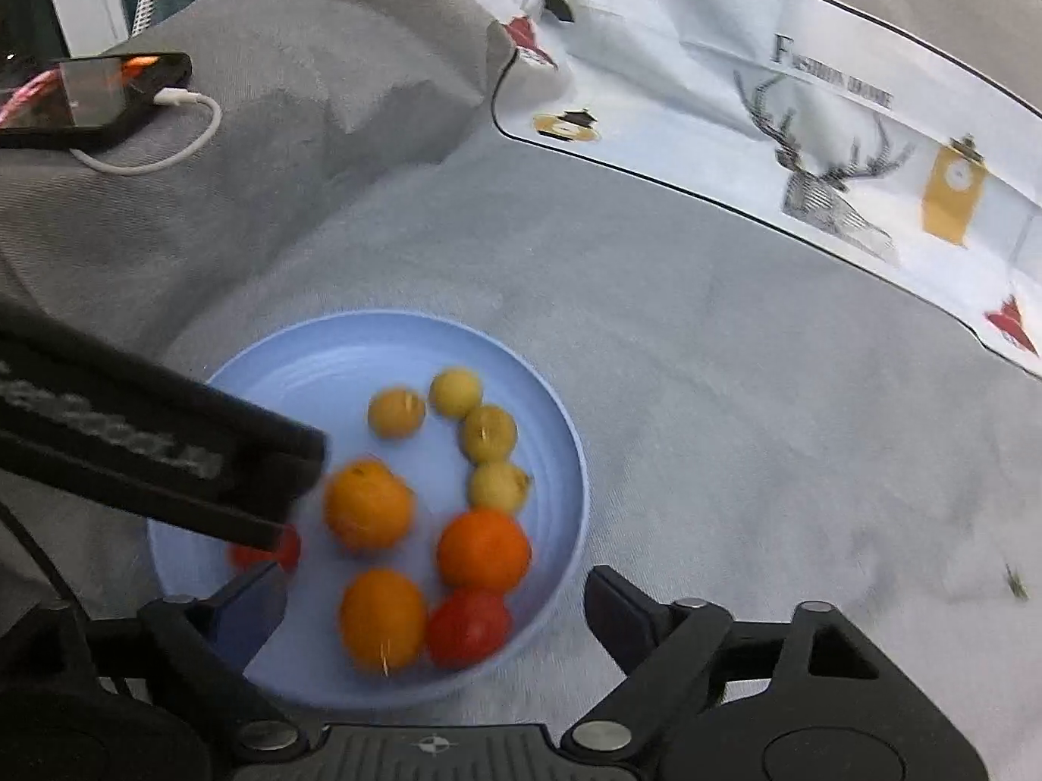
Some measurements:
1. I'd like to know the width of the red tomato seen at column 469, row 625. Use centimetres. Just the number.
3.3
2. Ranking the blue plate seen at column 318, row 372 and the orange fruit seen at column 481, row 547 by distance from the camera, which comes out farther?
blue plate
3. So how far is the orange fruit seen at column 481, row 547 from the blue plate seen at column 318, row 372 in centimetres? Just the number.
13.0
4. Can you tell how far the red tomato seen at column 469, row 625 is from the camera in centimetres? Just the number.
19.8
